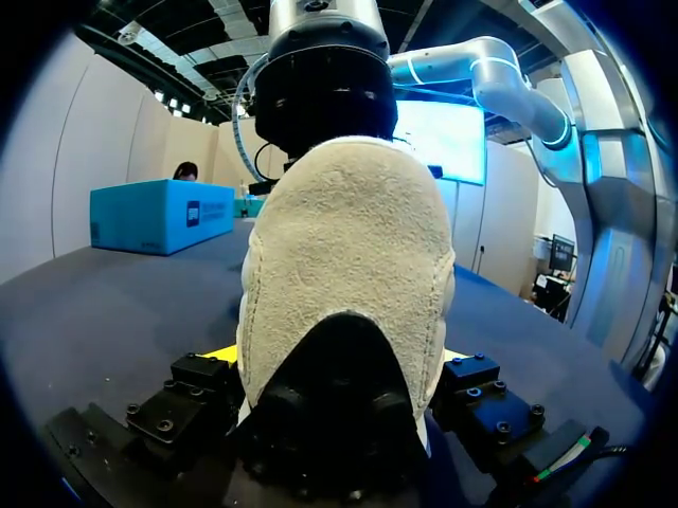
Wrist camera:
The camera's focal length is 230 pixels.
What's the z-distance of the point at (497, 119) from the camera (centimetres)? 205.5
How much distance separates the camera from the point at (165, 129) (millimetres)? 1558
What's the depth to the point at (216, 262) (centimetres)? 33.2
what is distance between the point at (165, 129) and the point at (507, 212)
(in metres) 3.858
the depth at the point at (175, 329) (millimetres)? 145
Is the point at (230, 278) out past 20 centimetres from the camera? Yes.
